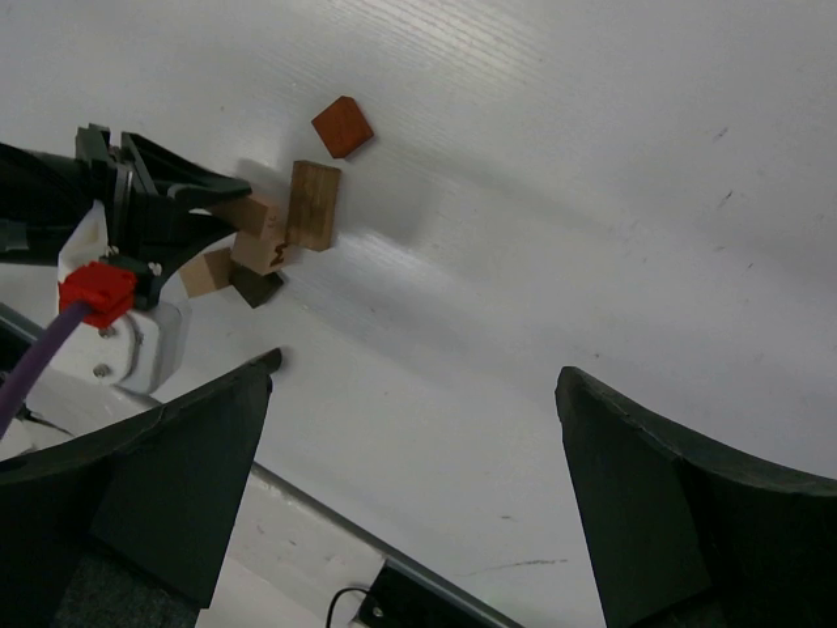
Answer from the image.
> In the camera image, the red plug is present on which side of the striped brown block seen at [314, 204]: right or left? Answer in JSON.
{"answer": "left"}
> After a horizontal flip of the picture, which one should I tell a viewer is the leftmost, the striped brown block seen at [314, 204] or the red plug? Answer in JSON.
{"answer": "the striped brown block"}
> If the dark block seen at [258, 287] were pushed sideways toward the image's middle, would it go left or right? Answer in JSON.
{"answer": "right"}
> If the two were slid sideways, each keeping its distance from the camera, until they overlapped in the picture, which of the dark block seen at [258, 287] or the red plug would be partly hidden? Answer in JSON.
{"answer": "the dark block"}
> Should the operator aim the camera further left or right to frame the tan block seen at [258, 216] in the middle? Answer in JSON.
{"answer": "left"}
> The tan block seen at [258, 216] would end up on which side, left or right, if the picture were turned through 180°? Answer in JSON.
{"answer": "right"}
